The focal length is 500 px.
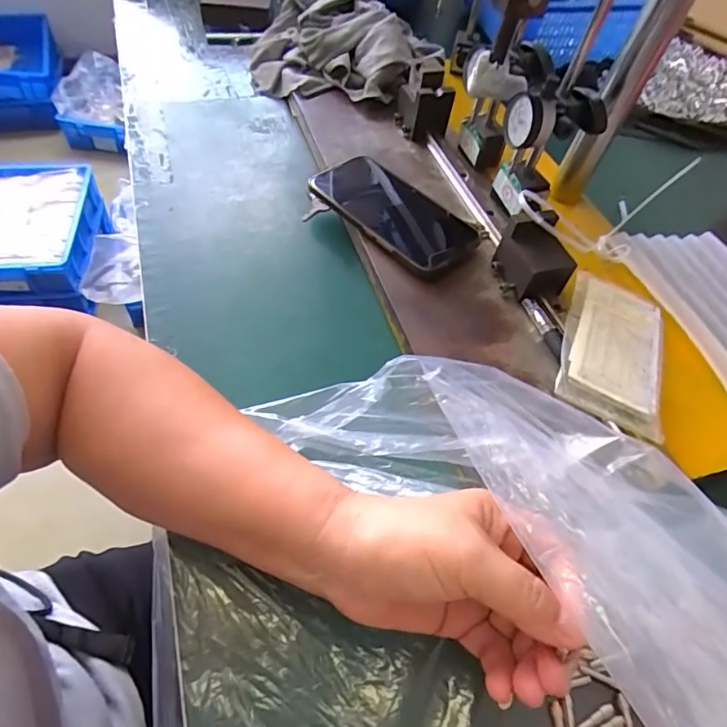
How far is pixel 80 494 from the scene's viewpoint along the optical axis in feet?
3.44

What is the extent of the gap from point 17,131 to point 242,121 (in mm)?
1860

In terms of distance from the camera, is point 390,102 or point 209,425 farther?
point 390,102

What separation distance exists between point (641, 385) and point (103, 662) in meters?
0.45

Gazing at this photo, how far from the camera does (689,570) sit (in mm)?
209

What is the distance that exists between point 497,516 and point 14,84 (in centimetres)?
237.9

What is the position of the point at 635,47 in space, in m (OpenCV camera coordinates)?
(0.214, -0.249, 0.402)

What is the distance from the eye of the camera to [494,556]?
0.22m

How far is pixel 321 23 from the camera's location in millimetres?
598

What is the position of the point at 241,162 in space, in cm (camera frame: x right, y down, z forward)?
(-13.4, -21.9, 54.0)

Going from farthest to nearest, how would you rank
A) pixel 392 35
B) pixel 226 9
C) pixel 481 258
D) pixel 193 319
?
pixel 226 9 > pixel 392 35 > pixel 481 258 > pixel 193 319

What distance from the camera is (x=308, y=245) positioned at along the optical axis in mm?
474

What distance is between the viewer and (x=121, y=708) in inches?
14.39

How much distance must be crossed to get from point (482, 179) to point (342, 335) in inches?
10.10

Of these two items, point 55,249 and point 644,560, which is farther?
point 55,249

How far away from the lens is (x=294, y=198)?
503mm

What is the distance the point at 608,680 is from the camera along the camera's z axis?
0.28 meters

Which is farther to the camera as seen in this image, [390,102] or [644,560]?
[390,102]

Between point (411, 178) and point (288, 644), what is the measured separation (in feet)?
1.38

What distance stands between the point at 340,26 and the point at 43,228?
1099mm

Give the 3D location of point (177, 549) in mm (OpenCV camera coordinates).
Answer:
(-110, 109, 288)

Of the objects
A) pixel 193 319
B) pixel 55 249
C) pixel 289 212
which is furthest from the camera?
pixel 55 249

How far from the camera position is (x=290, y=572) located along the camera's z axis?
251 mm
